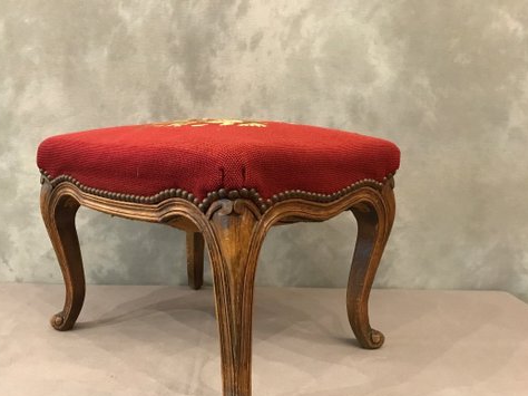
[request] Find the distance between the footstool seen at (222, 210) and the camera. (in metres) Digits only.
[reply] 1.23
